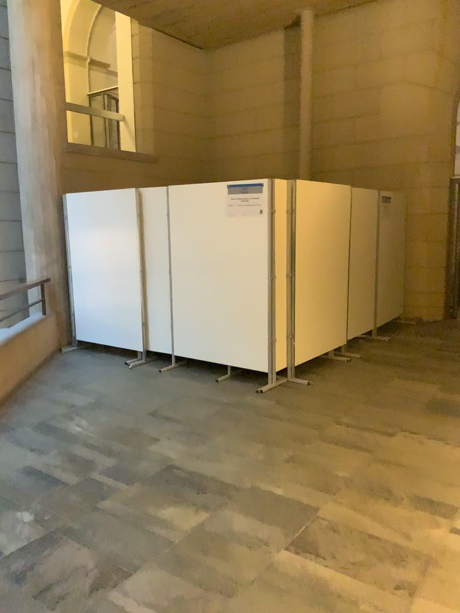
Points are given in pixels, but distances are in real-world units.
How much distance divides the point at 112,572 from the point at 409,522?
147cm

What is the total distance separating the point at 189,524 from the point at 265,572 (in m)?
0.52

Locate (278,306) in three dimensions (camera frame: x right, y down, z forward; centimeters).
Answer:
(45, 6, 472)

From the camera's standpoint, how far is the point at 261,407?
4281 mm

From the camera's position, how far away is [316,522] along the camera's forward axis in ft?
8.52

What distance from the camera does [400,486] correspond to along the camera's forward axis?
116 inches

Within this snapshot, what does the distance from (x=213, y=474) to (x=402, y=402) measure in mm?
1936

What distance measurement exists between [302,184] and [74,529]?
3.44 m

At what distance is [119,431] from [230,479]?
1.12 metres

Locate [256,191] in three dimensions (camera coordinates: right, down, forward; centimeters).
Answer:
(25, -99, 466)

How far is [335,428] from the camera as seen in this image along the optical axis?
3775 mm

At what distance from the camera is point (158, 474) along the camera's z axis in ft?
10.3

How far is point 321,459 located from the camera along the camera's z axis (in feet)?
10.8

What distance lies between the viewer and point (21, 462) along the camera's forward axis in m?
3.31

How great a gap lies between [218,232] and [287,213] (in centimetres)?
71

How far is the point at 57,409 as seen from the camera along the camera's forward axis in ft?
13.9

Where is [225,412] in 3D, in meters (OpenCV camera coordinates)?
(-0.03, 0.92, 4.19)

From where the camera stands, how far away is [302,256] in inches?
192
